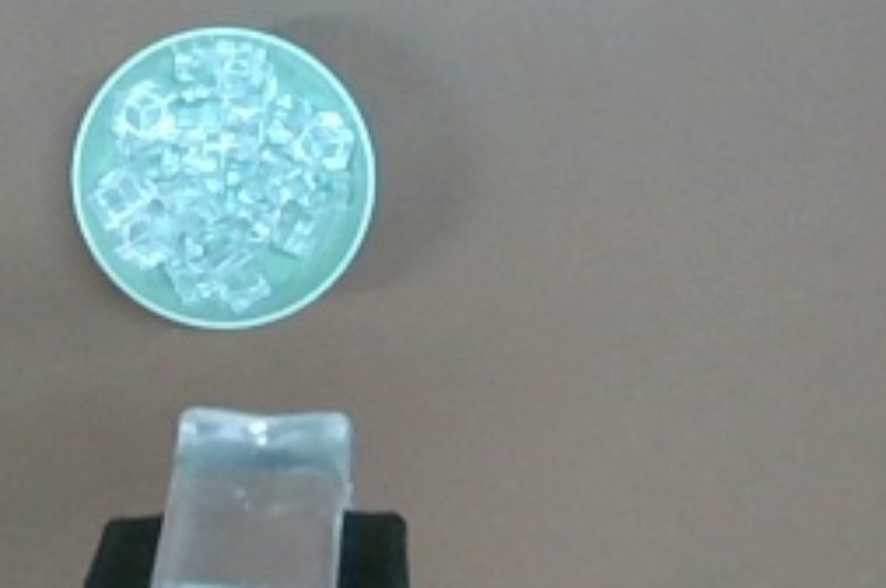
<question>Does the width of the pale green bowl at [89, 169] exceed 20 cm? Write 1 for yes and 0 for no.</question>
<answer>0</answer>
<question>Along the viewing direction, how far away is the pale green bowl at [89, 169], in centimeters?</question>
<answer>60.9</answer>
